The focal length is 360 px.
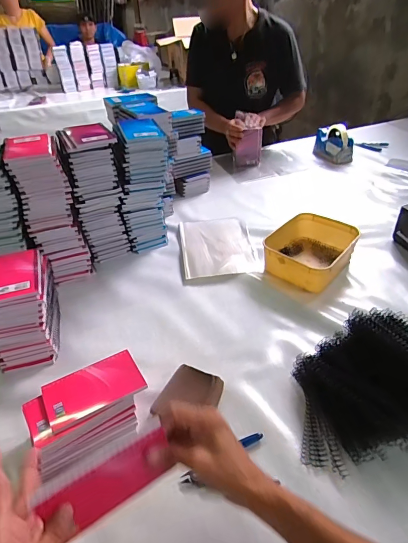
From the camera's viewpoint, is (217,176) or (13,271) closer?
(13,271)

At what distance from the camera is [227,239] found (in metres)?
0.922

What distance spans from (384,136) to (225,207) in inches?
46.45

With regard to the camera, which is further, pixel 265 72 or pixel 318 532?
pixel 265 72

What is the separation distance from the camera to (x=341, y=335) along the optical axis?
56.3 centimetres

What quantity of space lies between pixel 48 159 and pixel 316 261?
602mm

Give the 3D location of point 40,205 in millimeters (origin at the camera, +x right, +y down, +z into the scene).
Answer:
(-325, -132, 716)

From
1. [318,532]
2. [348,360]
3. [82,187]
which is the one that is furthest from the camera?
[82,187]

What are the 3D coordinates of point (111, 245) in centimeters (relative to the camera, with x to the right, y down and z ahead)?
(-22.6, -6.4, 87.9)

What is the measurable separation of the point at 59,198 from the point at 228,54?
101.1 cm

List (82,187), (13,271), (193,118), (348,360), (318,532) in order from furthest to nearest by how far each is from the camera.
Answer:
(193,118)
(82,187)
(13,271)
(348,360)
(318,532)

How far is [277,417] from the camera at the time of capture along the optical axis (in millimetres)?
524

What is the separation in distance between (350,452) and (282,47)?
4.586ft

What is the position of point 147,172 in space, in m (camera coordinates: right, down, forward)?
(-0.124, -0.219, 0.794)

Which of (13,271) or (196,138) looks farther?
(196,138)

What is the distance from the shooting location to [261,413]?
1.742 ft

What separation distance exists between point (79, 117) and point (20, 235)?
2002mm

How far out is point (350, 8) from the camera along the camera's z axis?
218.3 centimetres

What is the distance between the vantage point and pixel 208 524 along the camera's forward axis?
41.9cm

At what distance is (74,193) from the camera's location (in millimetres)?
745

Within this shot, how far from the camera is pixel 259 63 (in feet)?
4.436

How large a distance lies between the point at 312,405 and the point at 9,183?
64.9 cm

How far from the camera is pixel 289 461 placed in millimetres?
471
